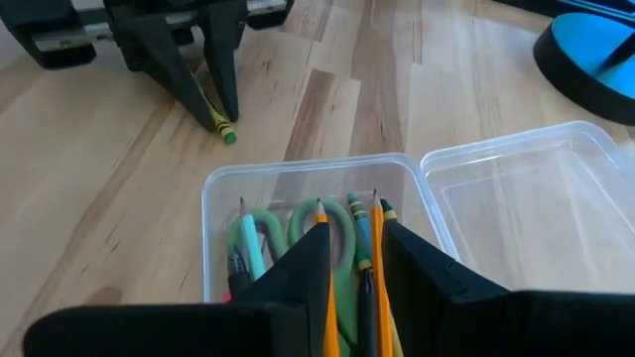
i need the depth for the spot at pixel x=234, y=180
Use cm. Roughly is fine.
It's 20 cm away.
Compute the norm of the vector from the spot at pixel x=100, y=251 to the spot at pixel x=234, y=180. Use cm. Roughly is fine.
Straight line: 8 cm.
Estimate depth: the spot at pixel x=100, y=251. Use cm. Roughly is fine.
It's about 17 cm away.
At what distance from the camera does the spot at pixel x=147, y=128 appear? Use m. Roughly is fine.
Approximately 0.22 m.
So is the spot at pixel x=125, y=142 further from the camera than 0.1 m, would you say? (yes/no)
Yes
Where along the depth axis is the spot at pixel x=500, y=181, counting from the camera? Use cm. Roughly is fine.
Its depth is about 25 cm.
